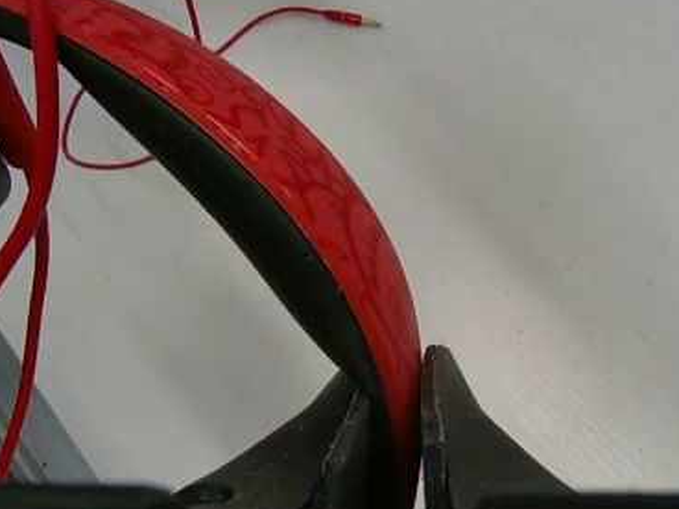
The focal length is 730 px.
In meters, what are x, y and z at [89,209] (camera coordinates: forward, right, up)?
(0.473, -0.153, 0.027)

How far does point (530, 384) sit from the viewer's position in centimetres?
39.4

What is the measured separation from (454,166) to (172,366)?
0.205 metres

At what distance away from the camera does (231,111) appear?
0.354 ft

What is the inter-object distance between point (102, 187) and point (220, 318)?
11.7cm

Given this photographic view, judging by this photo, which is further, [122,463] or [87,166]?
[87,166]

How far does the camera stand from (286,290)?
0.361 feet

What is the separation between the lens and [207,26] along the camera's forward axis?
497 millimetres

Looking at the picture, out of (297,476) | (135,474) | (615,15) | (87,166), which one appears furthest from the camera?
(87,166)

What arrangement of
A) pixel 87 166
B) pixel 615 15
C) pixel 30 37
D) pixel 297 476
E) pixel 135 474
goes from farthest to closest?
pixel 87 166
pixel 615 15
pixel 135 474
pixel 30 37
pixel 297 476

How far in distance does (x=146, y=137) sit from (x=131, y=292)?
358 millimetres

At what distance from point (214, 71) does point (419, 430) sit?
0.066 meters

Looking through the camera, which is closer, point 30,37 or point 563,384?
point 30,37

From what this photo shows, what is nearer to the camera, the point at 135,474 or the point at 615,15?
the point at 135,474

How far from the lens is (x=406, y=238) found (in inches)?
17.00

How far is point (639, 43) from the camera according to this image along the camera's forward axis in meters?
0.441

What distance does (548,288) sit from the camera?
1.337 ft

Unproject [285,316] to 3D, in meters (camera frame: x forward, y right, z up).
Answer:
(0.431, -0.031, -0.037)

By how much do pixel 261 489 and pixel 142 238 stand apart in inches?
15.60

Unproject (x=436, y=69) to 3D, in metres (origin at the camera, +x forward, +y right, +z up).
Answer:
(0.460, 0.062, 0.118)

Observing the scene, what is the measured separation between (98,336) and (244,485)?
38.8 cm

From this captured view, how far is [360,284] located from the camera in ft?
0.352

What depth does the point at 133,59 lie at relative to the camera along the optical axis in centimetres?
10.7
